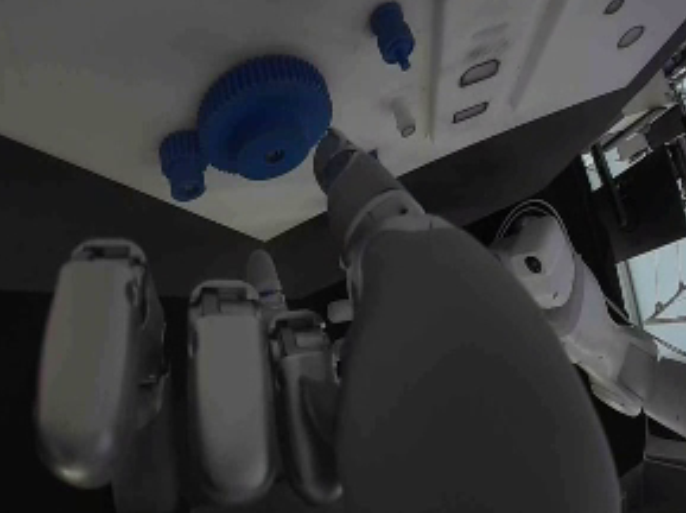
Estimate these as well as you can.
[INFO] distance the gear near (267, 117) to the blue peg near (392, 29) (inches): 2.2
[INFO] the gear near (267, 117) width, estimated (inches): 2.2
[INFO] the gear near (267, 117) distance to camera (inches): 4.7
